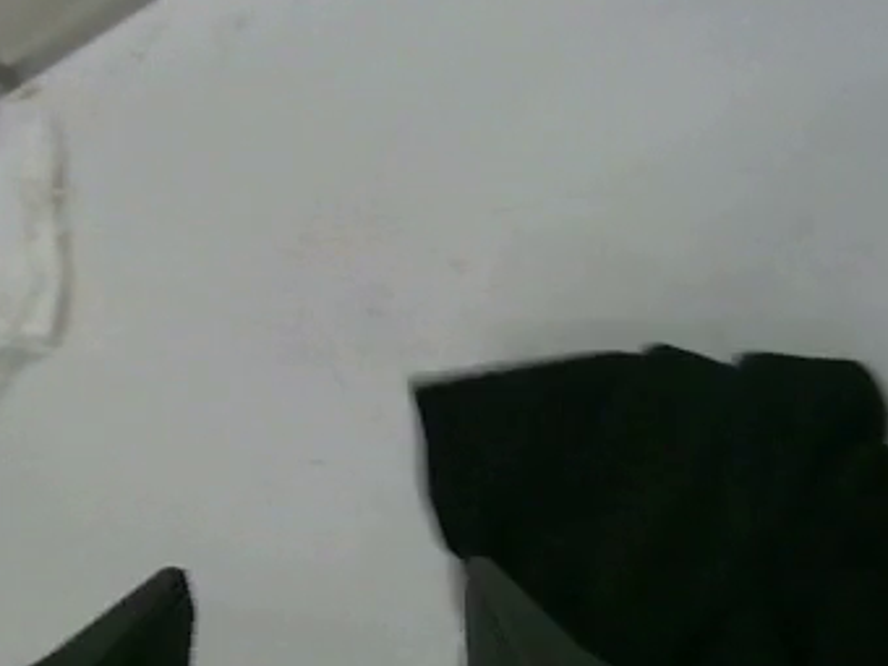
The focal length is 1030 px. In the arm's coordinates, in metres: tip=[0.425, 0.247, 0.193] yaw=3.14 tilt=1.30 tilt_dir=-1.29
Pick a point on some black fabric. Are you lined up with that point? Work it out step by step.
Black fabric: pixel (716, 521)
Going straight down, the gripper lands at: (816, 660)
Gap right in the image ≈ -0.021 m
Gap up in the image ≈ 0.040 m
Image right, in the arm's axes = (cos(yaw), sin(yaw)) = (cos(3.14), sin(3.14)) = (-1.000, 0.002)
Image up, in the arm's axes = (-sin(yaw), cos(yaw)) = (-0.002, -1.000)
Move = gap right * image right + gap up * image up = -0.021 * (-1.000, 0.002) + 0.040 * (-0.002, -1.000) = (0.021, -0.040) m
Target = tip + move = (0.425, 0.247) + (0.021, -0.040) = (0.446, 0.207) m
Distance to move = sqrt(0.021^2 + (-0.040)^2) = 0.045 m
Lined up (within 0.02 m)? 0.045 >= 0.02, so no
